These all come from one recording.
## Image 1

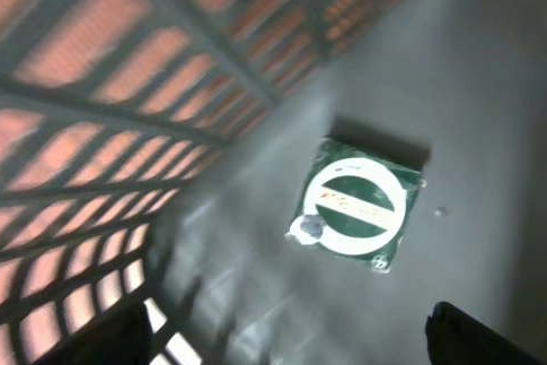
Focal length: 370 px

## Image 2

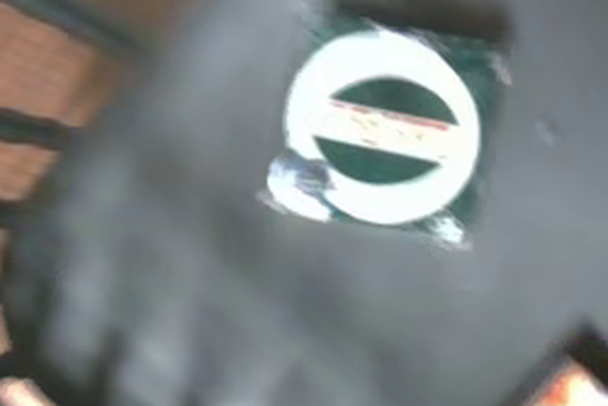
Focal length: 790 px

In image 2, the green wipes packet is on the right.
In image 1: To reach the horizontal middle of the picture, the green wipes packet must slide left.
